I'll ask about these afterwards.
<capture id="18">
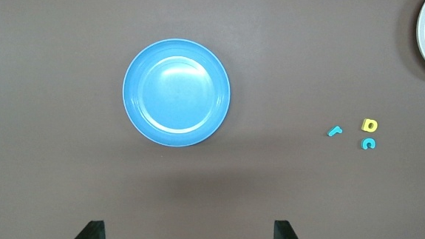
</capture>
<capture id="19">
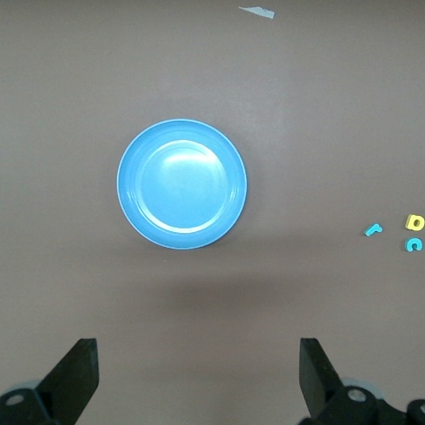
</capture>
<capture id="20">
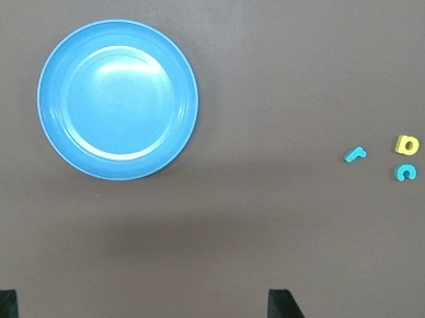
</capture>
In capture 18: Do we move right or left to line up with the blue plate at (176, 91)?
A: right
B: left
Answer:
B
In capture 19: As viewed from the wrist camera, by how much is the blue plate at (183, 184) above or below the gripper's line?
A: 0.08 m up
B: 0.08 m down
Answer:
A
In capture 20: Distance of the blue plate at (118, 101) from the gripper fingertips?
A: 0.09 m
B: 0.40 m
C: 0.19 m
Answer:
B
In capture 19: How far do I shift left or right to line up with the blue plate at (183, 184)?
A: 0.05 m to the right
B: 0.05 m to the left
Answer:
B
